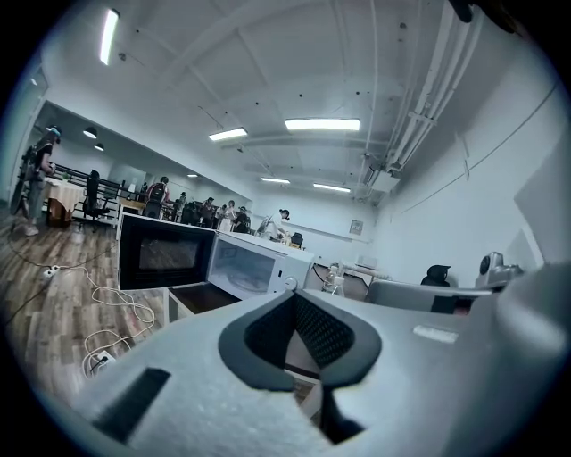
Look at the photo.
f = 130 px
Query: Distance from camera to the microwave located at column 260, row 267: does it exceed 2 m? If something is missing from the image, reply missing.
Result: No
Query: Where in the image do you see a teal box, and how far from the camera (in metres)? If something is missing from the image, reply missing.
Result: missing
